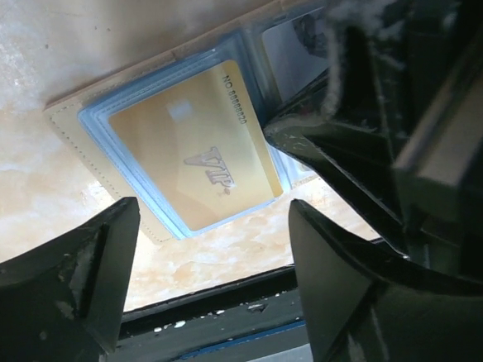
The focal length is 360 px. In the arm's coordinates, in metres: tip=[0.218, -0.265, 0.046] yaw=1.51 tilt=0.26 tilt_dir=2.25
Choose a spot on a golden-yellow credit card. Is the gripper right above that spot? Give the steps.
Golden-yellow credit card: pixel (188, 130)
Where the gripper would land: (199, 167)
Gap right in the picture ≈ -0.004 m
Gap up in the picture ≈ 0.022 m
Picture right, in the arm's axes = (cos(yaw), sin(yaw)) = (cos(1.51), sin(1.51)) = (0.061, 0.998)
Picture up, in the arm's axes = (-sin(yaw), cos(yaw)) = (-0.998, 0.061)
Move = gap right × picture right + gap up × picture up = -0.004 × (0.061, 0.998) + 0.022 × (-0.998, 0.061) = (-0.022, -0.003) m
Goal = tip + move = (0.218, -0.265) + (-0.022, -0.003) = (0.196, -0.268) m
Length of the move = √((-0.022)² + (-0.003)²) = 0.022 m
Lined up (within 0.02 m)? 0.022 ≥ 0.02, so no
